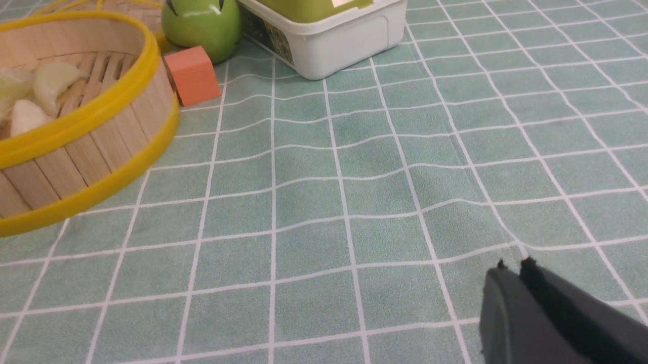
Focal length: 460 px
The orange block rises 4.1 centimetres from the tabletop.
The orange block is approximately 3.6 centimetres in width.
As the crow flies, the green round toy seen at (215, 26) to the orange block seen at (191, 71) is 5.8 centimetres.
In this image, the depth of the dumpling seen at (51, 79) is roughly 37.9 centimetres.
